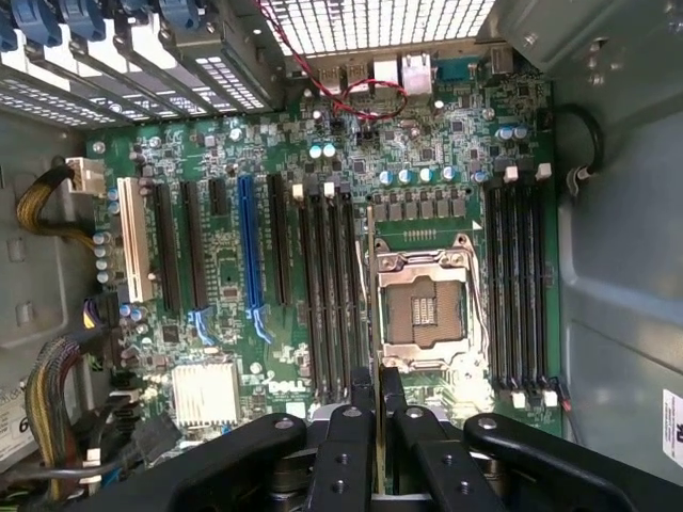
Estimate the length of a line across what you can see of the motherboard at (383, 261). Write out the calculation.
Actual size ≈ 31.5 cm
Endpoints: (99, 275), (556, 253)
Size in pixels = sqrt((556 - 99)^2 + (275 - 253)^2) = 458 px
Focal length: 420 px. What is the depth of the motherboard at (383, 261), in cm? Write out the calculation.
Depth = focal length * actual size / size in pixels = 420 * 31.5 / 458 = 28.9 cm
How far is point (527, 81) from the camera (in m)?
0.272
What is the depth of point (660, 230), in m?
0.187
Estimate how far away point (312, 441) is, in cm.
10.5
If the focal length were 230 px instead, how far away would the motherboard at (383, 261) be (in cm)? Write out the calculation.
Depth = focal length * actual size / size in pixels = 230 * 31.5 / 458 = 15.8 cm
